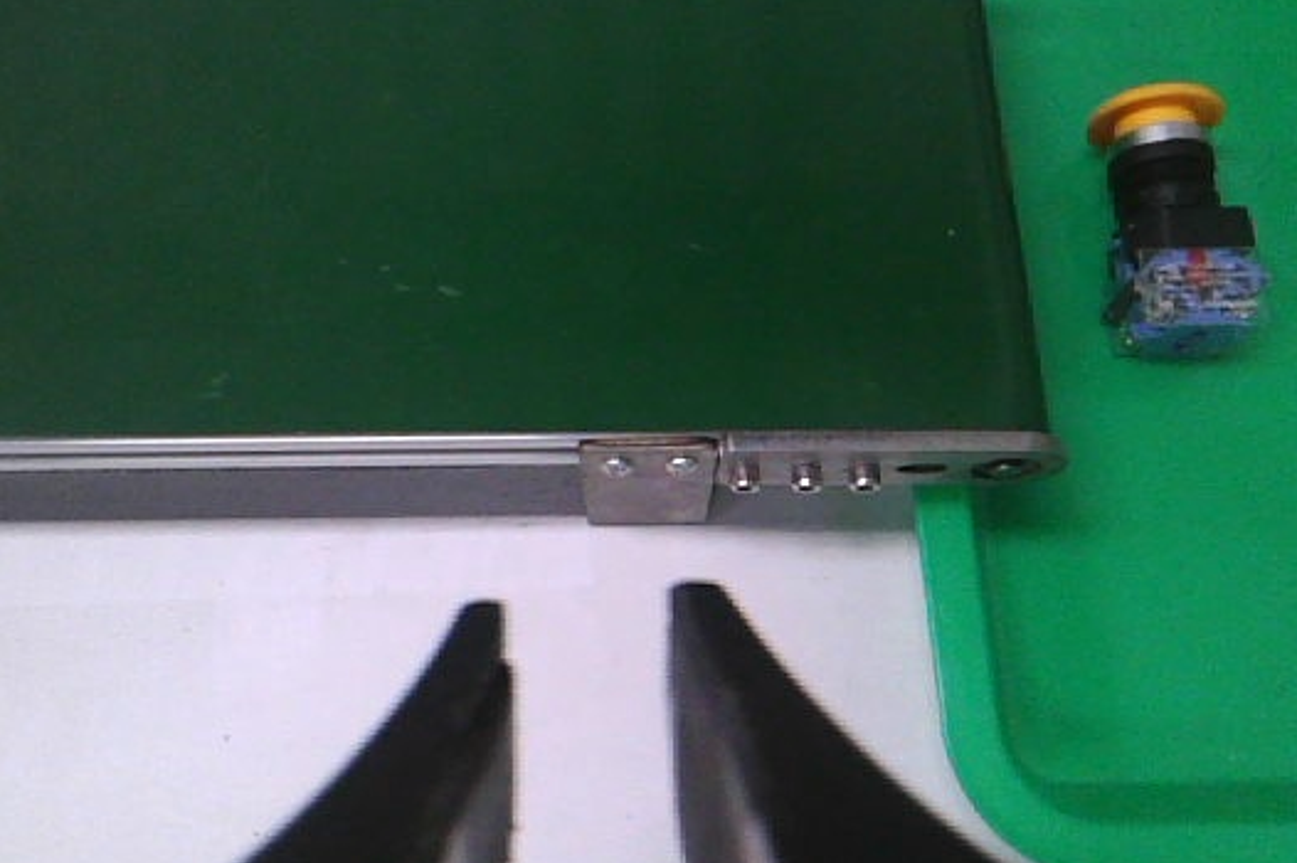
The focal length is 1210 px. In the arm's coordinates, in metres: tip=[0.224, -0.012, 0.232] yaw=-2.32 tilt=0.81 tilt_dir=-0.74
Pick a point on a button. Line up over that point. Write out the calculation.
Button: at (1177, 223)
Going straight down, the gripper lands at: (621, 848)
Offset right in the image ≈ 0.159 m
Offset up in the image ≈ 0.156 m
Image right, in the arm's axes = (cos(yaw), sin(yaw)) = (cos(-2.32), sin(-2.32)) = (-0.681, -0.732)
Image up, in the arm's axes = (-sin(yaw), cos(yaw)) = (0.732, -0.681)
Move = offset right · image right + offset up · image up = 0.159 · (-0.681, -0.732) + 0.156 · (0.732, -0.681) = (0.006, -0.223) m
Goal = tip + move = (0.224, -0.012) + (0.006, -0.223) = (0.230, -0.235) m
Distance to move = √(0.006² + (-0.223)²) = 0.223 m
Lined up before moving (within 0.02 m)? 0.223 ≥ 0.02, so no
